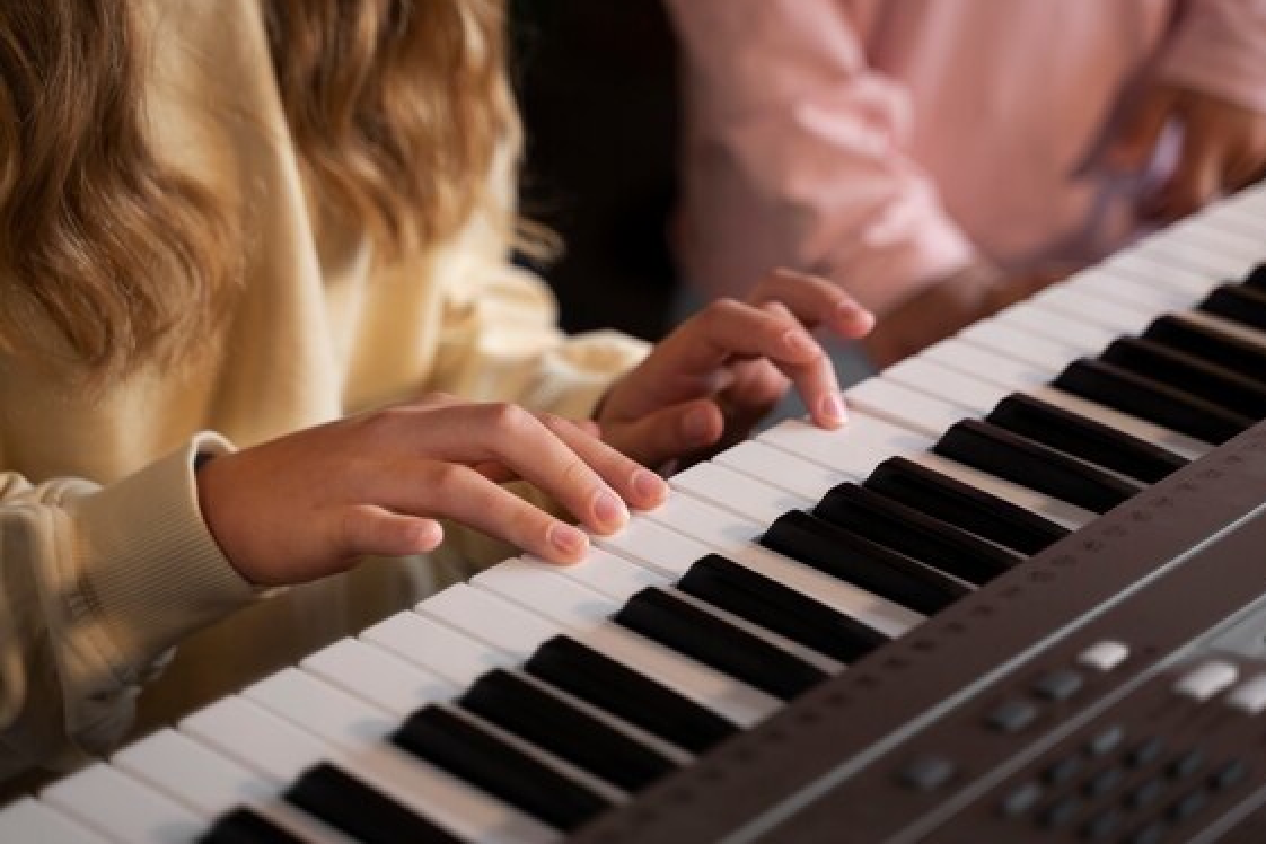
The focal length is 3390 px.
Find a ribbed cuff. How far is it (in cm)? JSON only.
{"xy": [156, 556], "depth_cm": 132.0}
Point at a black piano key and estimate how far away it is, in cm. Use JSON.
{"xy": [497, 768], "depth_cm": 113.2}
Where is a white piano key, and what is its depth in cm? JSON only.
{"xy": [635, 646], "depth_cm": 120.0}
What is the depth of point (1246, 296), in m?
1.485
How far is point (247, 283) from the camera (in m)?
1.516
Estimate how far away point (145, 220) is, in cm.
143.1
